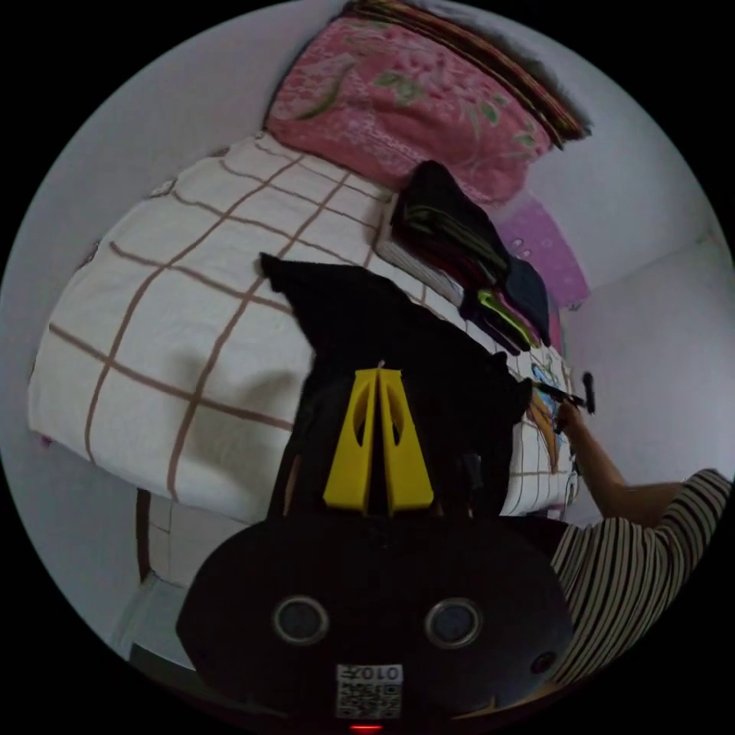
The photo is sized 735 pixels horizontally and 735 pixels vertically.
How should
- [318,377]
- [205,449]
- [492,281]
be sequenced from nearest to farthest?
[205,449], [318,377], [492,281]

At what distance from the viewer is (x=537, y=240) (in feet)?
3.293

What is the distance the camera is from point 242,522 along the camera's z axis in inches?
10.04

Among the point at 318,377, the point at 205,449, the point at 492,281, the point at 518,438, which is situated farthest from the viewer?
the point at 518,438

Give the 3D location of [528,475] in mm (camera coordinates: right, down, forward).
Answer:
(590, 372, 617)

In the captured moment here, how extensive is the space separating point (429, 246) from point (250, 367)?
0.469m

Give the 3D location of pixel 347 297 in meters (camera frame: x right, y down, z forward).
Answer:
(-0.045, -0.152, 0.405)

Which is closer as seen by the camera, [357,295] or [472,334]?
[357,295]

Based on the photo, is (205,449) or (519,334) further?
(519,334)

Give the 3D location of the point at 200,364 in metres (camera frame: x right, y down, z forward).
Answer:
(-0.258, -0.015, 0.267)

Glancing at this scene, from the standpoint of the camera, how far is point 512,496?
544mm

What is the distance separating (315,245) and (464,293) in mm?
446

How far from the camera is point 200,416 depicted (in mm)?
250

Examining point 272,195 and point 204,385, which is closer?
point 204,385

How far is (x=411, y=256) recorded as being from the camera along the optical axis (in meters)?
0.504

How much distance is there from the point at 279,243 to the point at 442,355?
1.439 feet

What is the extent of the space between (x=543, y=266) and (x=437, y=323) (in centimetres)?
147.9

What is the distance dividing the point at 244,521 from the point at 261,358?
262mm

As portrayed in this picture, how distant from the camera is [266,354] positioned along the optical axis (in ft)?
1.055

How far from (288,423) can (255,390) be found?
2.80 inches

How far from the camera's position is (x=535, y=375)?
831 mm

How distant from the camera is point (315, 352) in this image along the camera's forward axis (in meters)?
0.364

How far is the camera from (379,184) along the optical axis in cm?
56.9
